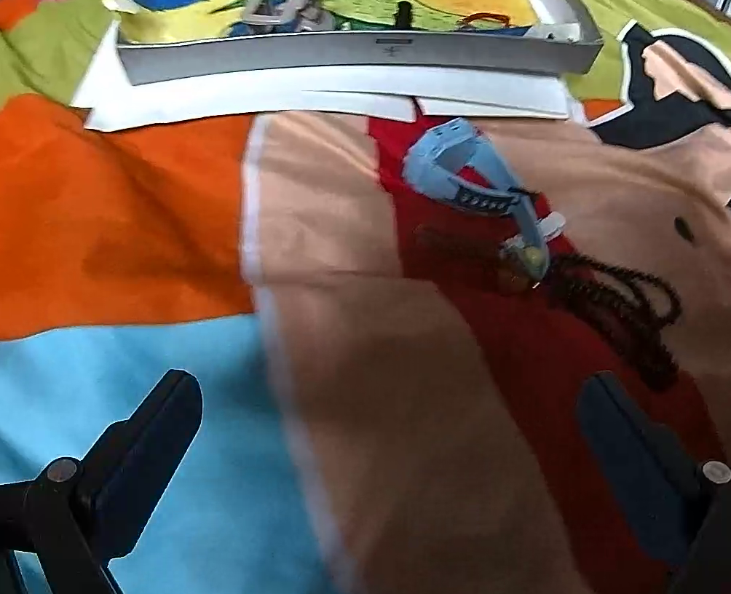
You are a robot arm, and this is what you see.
Operator: How much farther off is point (441, 249) than point (322, 443)?
Robot: approximately 0.079 m
Operator: Estimate how far point (593, 219) lies from point (703, 391) in the physical scene.
Robot: approximately 0.136 m
Operator: Please report the distance between the lens and point (293, 339).
Robot: approximately 0.174 m
Operator: Checking: how far is point (703, 391) from my camera right now?
Robot: approximately 0.174 m
Operator: Determine the distance from point (271, 496) to point (322, 443).
Robot: approximately 0.029 m
